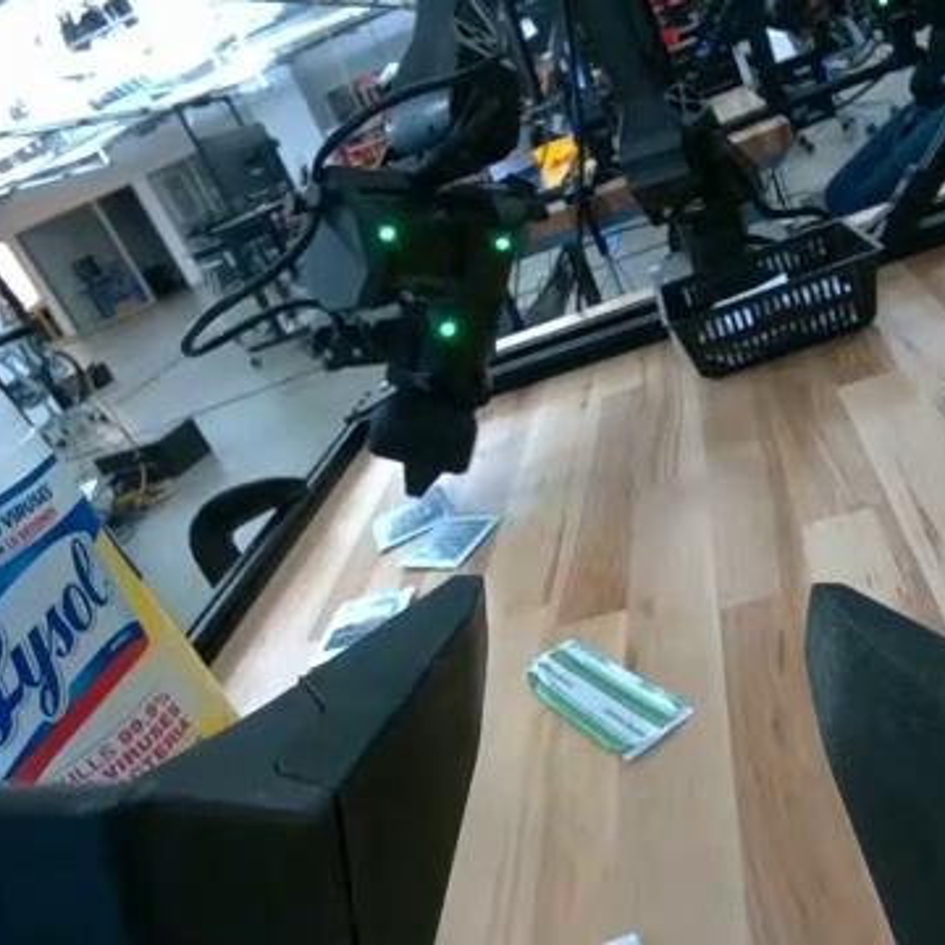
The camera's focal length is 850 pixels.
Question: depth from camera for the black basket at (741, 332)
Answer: 25.4 inches

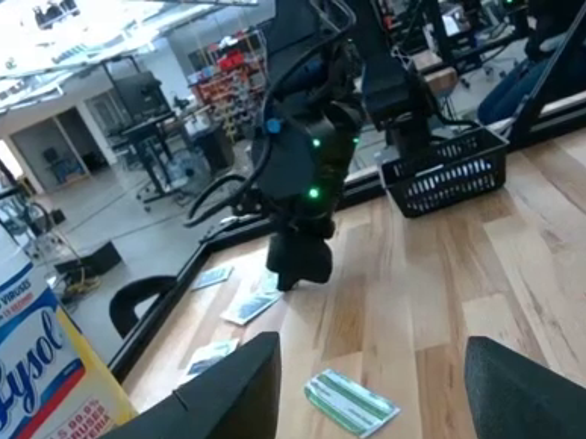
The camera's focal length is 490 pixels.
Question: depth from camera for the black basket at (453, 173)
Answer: 25.0 inches

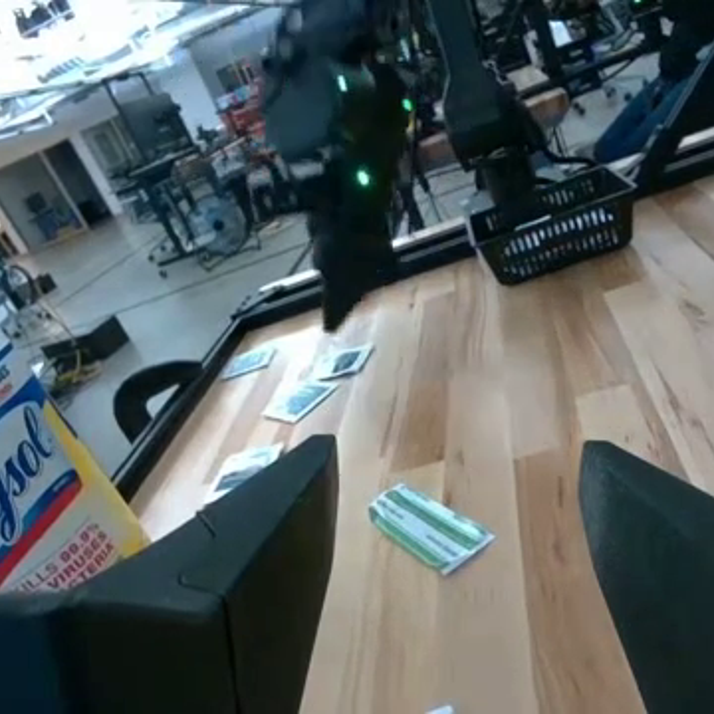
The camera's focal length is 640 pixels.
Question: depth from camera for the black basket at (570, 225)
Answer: 25.1 inches

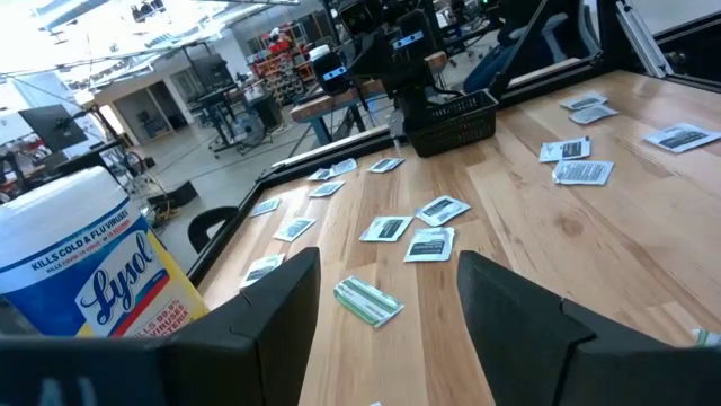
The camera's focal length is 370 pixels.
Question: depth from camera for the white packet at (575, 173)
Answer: 17.4 inches

